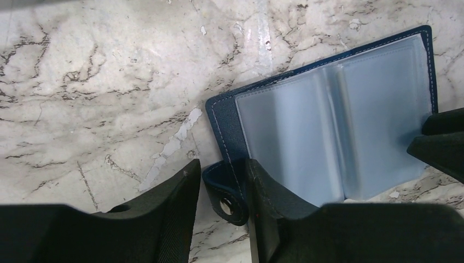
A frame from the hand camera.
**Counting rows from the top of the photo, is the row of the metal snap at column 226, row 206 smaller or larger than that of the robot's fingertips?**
larger

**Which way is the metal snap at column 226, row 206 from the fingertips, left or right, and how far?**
0.3 centimetres to the right

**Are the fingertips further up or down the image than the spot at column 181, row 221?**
up

